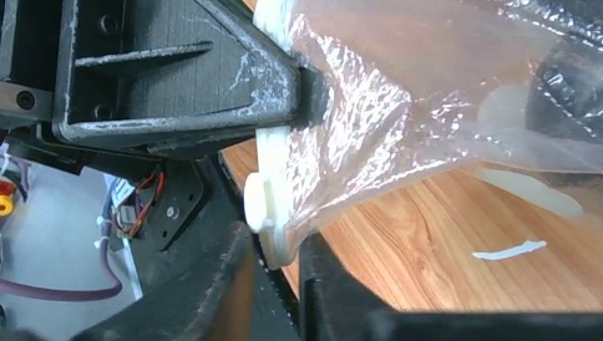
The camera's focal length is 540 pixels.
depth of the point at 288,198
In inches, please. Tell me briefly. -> From the lens, the point at 288,198 is about 5.3 inches away.
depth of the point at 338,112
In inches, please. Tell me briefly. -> From the lens, the point at 338,112 is about 5.2 inches away.
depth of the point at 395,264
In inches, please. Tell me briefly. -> From the lens, the point at 395,264 is about 10.9 inches away.
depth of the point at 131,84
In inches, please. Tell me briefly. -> From the lens, the point at 131,84 is about 6.6 inches away.
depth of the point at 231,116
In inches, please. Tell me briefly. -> From the lens, the point at 231,116 is about 5.5 inches away.
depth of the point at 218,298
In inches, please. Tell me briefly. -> From the lens, the point at 218,298 is about 3.6 inches away.
